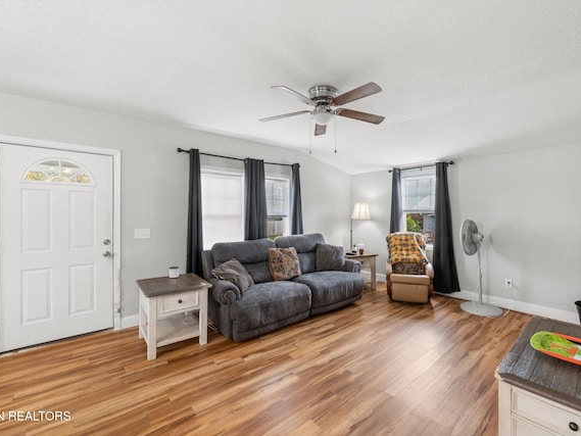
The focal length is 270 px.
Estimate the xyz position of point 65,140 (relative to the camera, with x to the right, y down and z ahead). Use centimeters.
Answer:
(-234, -81, 293)

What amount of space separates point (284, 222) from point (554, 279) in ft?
12.8

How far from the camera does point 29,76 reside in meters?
2.37

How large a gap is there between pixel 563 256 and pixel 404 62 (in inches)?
132

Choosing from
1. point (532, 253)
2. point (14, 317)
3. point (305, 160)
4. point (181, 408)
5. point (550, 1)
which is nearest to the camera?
point (550, 1)

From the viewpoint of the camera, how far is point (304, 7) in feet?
5.05

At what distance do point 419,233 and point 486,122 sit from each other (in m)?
2.10

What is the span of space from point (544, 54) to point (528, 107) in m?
0.97

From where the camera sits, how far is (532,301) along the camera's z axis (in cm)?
348

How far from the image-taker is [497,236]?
378 centimetres

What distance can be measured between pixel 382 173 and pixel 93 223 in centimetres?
464

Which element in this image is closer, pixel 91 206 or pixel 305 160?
pixel 91 206

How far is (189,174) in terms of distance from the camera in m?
3.62

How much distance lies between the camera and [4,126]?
105 inches

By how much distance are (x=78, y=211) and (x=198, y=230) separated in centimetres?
125

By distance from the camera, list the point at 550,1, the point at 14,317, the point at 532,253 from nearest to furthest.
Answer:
1. the point at 550,1
2. the point at 14,317
3. the point at 532,253

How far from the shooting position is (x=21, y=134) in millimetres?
2746

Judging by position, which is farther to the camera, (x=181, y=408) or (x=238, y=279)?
(x=238, y=279)

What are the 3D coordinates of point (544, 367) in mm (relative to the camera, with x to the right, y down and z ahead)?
(1127, 660, 1118)

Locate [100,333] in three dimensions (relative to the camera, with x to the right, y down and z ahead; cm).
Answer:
(-211, 129, 312)

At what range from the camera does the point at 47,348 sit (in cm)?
280

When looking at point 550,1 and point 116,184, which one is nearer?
point 550,1

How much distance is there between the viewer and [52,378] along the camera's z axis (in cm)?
232
